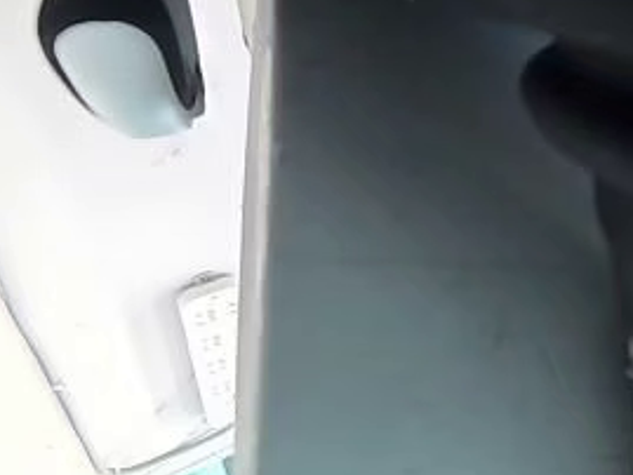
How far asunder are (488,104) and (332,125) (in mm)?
17

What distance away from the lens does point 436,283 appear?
78 millimetres

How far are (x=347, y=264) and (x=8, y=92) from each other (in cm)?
58.6

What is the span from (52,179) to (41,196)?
0.064ft

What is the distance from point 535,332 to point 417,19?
0.122 feet

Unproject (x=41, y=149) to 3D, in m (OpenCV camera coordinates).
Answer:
(-0.229, -0.077, 0.635)

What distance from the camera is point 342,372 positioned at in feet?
0.265

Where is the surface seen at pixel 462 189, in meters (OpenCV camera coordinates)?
(0.016, -0.005, 0.077)

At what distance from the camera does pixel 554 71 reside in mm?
64

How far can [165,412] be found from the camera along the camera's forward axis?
0.906 m

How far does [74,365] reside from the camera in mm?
807

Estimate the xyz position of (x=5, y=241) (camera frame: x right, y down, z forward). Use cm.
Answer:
(-27.1, -0.1, 68.2)

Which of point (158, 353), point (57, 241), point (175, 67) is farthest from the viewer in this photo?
point (158, 353)

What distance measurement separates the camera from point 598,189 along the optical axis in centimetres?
6.7

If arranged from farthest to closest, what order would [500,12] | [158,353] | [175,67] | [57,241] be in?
[158,353] → [57,241] → [175,67] → [500,12]

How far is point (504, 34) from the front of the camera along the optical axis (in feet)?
0.244

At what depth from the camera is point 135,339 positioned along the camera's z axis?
811 millimetres

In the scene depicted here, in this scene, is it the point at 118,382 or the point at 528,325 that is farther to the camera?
the point at 118,382

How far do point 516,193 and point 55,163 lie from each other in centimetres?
62.4

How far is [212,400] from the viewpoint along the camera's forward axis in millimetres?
921

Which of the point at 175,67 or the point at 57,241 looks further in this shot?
the point at 57,241

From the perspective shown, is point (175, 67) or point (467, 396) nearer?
point (467, 396)
